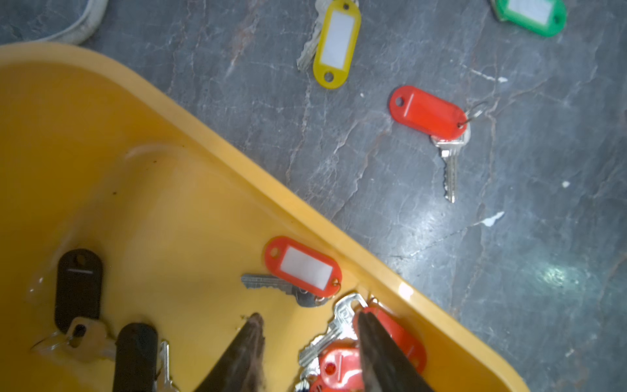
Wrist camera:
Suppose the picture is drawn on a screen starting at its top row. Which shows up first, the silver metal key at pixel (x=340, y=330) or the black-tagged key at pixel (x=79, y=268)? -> The black-tagged key
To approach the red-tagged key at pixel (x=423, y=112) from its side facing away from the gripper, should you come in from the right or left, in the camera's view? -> Right
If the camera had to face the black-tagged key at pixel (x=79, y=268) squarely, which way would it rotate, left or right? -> Left
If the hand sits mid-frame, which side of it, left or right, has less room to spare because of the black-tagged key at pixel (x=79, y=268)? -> Left
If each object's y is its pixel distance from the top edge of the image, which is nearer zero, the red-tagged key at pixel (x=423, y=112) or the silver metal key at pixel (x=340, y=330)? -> The red-tagged key
